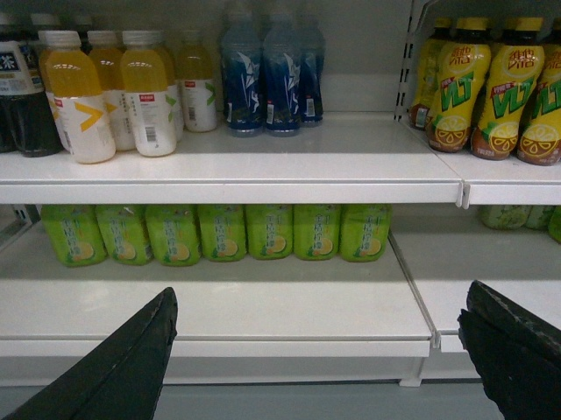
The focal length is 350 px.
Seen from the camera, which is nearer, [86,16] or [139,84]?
[139,84]

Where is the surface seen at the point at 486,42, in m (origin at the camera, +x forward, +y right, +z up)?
(0.530, 0.306, 0.267)

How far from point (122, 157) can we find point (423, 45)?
591 millimetres

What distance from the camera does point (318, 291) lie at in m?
0.682

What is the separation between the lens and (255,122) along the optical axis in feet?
2.194

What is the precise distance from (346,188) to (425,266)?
1.149 ft

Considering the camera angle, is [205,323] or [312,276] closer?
[205,323]

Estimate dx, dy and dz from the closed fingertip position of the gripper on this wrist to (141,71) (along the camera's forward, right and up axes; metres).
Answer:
(0.411, -0.221, 0.238)

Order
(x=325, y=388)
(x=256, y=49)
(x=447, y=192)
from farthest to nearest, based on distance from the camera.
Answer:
(x=325, y=388) → (x=256, y=49) → (x=447, y=192)

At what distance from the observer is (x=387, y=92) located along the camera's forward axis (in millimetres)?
773

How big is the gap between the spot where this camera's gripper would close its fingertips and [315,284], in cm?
61.0

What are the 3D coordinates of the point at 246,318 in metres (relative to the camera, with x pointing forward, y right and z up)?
(0.626, -0.071, -0.181)

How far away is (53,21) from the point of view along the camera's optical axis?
568 millimetres

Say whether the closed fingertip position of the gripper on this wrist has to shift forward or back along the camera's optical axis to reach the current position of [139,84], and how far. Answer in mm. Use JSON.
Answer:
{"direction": "forward", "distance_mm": 415}

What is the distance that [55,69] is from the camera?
485 mm

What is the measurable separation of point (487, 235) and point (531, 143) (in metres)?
0.350

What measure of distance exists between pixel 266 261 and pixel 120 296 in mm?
295

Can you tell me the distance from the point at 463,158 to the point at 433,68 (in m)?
0.194

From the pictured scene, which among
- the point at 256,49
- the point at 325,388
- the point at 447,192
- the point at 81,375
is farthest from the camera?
the point at 325,388

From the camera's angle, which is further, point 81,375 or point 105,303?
point 105,303

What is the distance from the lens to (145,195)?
0.498 m

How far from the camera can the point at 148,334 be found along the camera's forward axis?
8.0 cm

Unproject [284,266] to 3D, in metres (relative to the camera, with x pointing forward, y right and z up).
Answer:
(0.745, -0.004, -0.105)

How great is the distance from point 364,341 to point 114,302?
0.461 m

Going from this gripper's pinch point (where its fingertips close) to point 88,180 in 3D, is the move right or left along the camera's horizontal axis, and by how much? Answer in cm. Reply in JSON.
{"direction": "left", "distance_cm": 29.1}

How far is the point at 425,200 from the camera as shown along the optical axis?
1.666 feet

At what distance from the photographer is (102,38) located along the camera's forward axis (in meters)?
0.520
